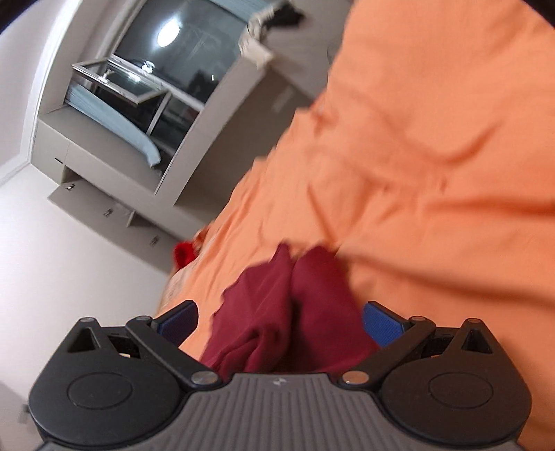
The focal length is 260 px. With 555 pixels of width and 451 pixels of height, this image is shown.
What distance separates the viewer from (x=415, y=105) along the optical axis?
0.22 metres

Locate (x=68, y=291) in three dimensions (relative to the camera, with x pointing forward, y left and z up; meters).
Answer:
(1.488, 1.694, -0.381)

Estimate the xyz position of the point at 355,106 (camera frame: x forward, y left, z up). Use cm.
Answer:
(28.8, -9.5, 17.6)

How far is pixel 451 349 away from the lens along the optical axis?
61 mm

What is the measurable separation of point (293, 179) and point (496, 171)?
34.9cm

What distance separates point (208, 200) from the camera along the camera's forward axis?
2.42 metres

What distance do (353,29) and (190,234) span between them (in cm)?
217.1

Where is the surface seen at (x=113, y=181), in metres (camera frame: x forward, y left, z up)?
(1.888, 1.499, 0.545)

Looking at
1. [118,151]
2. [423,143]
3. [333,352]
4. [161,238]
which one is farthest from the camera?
[161,238]

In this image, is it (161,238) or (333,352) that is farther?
(161,238)

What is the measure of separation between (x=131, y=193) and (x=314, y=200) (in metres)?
2.17

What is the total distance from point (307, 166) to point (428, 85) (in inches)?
8.48

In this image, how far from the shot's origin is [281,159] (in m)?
0.56

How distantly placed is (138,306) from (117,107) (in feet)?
6.62

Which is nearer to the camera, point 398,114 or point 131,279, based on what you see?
point 398,114

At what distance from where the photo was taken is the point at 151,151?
1.99 m

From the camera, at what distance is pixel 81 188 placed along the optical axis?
2.02 metres

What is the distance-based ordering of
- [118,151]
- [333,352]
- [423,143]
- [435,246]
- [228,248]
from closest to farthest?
[435,246] < [333,352] < [423,143] < [228,248] < [118,151]

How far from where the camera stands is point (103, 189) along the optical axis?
6.309 feet

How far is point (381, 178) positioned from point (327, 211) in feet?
0.26

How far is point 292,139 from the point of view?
0.54 metres

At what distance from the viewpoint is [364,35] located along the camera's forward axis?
271 mm

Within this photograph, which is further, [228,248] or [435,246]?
[228,248]
